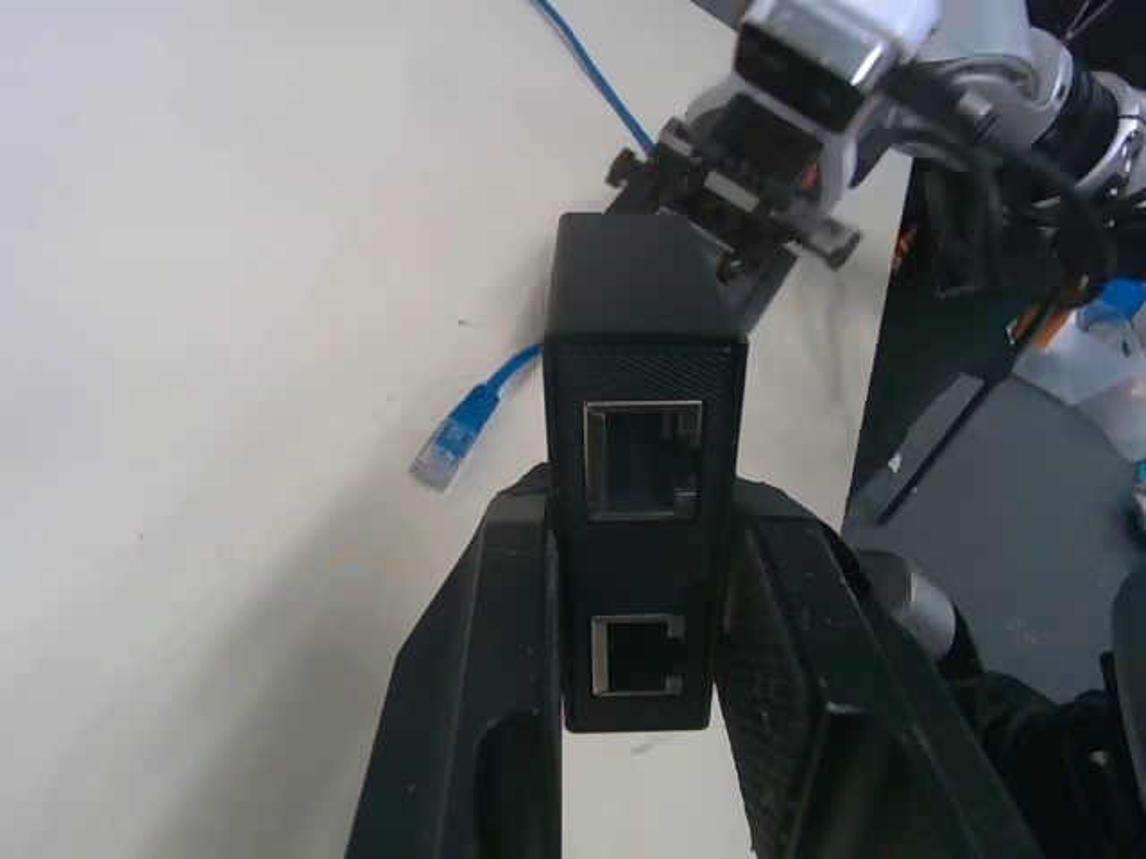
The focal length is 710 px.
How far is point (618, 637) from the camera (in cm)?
8.4
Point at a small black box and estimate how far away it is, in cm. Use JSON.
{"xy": [647, 349], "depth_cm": 7.1}
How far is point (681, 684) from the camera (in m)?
0.09
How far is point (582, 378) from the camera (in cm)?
7.2
